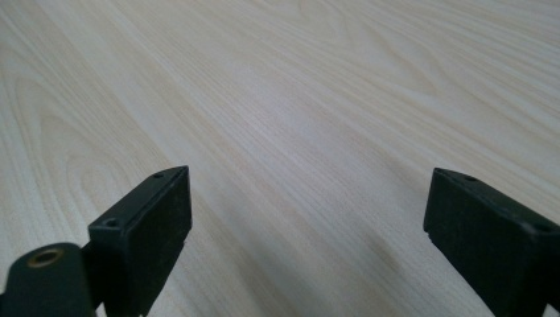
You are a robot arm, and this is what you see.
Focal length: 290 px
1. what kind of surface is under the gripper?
it's a pale surface with a wood-grain pattern.
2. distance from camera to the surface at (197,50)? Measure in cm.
18.2 cm.
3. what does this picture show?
two black gripper fingers reach in from the lower corners over an otherwise empty, pale wood-grain surface.
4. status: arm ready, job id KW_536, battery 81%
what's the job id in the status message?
the job id is KW_536.
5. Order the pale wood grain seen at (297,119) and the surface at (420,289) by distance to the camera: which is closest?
The surface at (420,289).
